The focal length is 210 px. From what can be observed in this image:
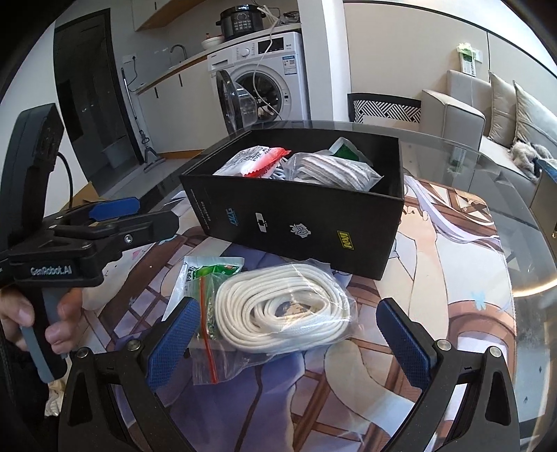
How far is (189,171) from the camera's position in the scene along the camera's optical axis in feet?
0.556

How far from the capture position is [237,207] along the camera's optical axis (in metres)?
0.161

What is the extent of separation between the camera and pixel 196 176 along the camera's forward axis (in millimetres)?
154

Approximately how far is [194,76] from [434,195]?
1.660 m

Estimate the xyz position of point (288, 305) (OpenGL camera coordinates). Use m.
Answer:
(0.000, -0.038, -0.121)

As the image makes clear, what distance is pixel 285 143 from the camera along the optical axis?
0.226 meters

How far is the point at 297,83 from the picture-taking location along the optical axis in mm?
869

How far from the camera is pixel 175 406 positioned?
95mm

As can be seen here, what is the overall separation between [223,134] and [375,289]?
1.613 metres

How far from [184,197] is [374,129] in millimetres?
452

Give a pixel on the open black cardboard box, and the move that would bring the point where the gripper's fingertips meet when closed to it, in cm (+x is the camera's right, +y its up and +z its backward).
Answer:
[313, 223], offset (1.5, 4.8, -1.0)

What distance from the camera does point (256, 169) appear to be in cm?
14.8

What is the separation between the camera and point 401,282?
0.146 metres

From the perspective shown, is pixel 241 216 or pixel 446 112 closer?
pixel 241 216

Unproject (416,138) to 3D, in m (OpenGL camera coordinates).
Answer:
(0.309, 0.248, -0.407)

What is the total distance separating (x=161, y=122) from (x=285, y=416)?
2.244 m

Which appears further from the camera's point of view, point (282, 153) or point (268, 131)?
point (268, 131)

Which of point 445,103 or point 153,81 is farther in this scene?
point 153,81
